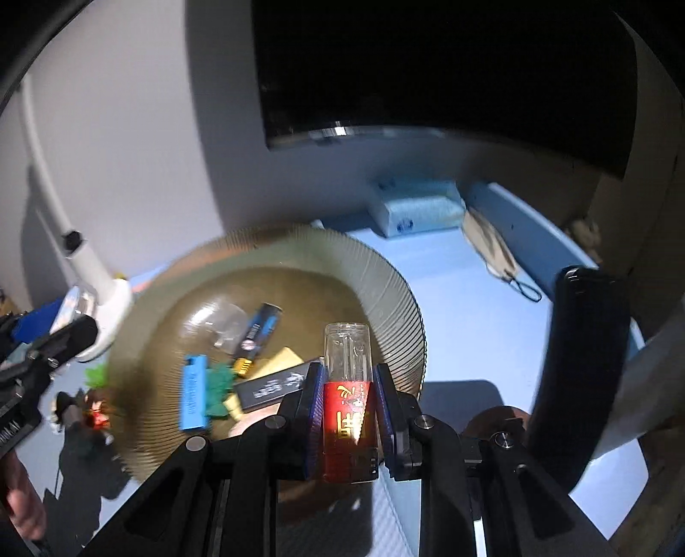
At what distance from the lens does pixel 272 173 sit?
32.6 centimetres

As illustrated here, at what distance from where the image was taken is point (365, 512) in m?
0.14

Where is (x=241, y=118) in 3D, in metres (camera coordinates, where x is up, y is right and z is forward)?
(0.232, -0.131, 0.255)

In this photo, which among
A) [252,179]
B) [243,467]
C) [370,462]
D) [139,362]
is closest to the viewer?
[243,467]

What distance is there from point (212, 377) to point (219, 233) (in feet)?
0.81

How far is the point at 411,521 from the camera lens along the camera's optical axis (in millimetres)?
135

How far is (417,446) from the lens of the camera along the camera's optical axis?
0.07m

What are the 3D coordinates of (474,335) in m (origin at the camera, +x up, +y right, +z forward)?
(-0.035, 0.135, 0.250)

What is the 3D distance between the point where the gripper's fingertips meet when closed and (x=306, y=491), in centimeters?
10.7

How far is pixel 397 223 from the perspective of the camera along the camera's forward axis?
1.129ft

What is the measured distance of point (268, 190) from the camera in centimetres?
34.3

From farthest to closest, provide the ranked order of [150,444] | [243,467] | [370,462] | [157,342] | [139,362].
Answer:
[157,342] > [139,362] > [150,444] > [370,462] > [243,467]

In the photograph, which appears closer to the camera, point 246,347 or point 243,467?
point 243,467

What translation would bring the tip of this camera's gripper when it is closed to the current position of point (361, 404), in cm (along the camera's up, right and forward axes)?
(-0.9, 0.7, -1.8)

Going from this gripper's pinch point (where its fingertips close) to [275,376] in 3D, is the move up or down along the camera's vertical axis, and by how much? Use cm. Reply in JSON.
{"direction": "down", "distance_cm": 2.3}

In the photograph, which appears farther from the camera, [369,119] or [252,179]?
[252,179]

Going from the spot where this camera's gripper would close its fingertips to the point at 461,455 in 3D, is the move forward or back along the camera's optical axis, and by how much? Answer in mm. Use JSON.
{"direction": "back", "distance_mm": 68}

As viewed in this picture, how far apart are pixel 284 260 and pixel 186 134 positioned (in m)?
0.22

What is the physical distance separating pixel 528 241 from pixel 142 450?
479 millimetres

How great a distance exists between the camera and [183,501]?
0.04 m

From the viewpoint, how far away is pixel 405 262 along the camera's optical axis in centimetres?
32.8

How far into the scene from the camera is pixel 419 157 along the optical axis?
36.7 centimetres

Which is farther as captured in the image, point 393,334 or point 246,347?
point 246,347

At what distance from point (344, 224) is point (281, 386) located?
0.914 feet

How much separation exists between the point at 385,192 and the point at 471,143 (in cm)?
20.3

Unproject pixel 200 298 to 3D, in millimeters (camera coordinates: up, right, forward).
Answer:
(4, -154, 252)

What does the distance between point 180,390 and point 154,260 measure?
260mm
